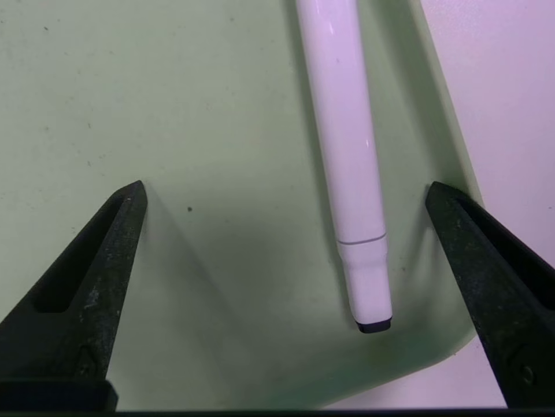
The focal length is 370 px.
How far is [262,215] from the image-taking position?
12.1 cm

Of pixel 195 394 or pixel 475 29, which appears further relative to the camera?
pixel 195 394

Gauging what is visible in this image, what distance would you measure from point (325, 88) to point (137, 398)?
0.134m

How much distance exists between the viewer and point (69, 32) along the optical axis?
0.322 feet

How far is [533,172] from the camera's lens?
0.409 ft

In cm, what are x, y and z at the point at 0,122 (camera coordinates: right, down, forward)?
(-8.2, -2.5, 10.4)

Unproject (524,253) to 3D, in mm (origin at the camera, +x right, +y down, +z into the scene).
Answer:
(57, 10, 89)

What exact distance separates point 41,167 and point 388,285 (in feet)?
0.397

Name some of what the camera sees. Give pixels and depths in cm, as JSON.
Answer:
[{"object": "marker", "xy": [350, 174], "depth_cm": 10.9}]

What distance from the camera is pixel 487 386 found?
0.157m

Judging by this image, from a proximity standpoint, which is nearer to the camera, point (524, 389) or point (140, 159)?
point (524, 389)

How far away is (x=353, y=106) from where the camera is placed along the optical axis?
0.337 ft

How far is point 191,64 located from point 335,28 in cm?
4.0

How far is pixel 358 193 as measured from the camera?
11.1 centimetres

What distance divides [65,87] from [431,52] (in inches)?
4.12

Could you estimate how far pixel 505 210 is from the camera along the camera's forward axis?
0.129 metres

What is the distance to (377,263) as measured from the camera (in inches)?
4.72
